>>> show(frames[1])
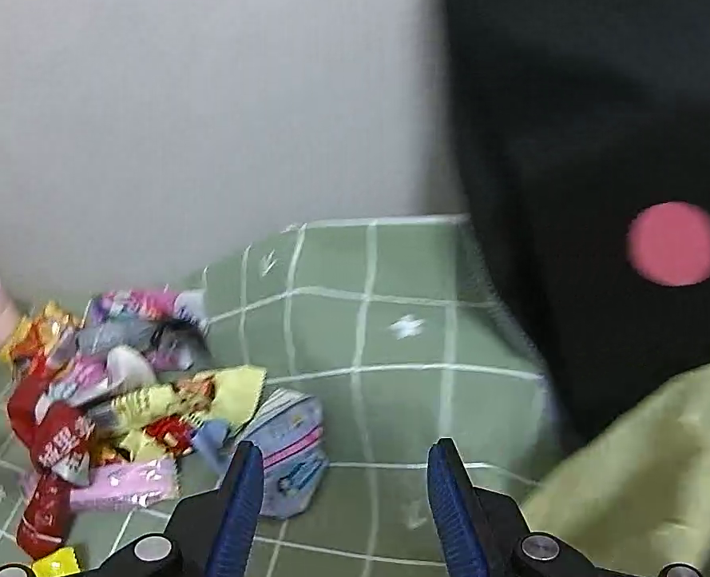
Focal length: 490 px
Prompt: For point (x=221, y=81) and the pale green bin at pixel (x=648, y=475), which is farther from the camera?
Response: Point (x=221, y=81)

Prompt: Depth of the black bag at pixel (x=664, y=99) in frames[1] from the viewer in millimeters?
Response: Approximately 149mm

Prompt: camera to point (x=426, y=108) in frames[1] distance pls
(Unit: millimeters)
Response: Approximately 278mm

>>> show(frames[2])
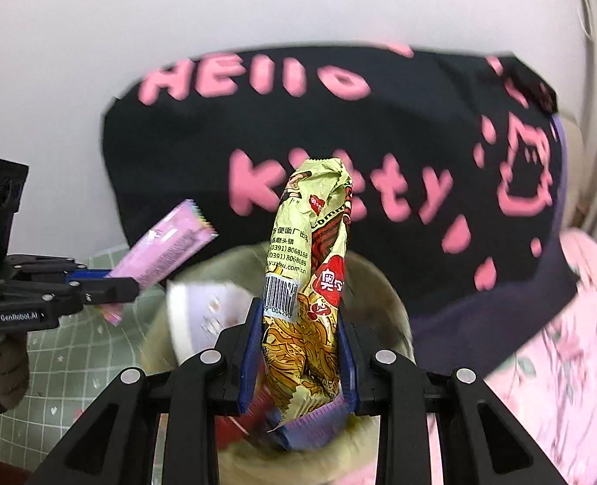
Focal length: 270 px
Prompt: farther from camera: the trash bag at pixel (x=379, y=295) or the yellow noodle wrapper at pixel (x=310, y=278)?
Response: The trash bag

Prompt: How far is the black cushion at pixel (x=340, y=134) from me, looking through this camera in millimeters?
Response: Approximately 276mm

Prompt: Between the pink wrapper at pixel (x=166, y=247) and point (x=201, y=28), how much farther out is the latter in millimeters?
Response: Approximately 87mm

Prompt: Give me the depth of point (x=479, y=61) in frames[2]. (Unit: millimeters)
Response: Approximately 320mm

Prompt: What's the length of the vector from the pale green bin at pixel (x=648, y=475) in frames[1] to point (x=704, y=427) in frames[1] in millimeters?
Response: Approximately 24mm

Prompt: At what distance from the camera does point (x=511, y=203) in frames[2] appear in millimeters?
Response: Approximately 438mm

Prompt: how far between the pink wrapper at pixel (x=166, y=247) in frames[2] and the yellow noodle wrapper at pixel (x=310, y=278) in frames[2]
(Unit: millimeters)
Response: Approximately 114mm

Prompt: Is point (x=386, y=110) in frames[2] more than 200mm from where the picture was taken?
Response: Yep

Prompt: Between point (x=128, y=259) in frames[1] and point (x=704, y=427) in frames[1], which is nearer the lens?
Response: Point (x=704, y=427) in frames[1]

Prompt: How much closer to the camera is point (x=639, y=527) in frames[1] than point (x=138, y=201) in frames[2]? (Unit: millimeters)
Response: 164mm

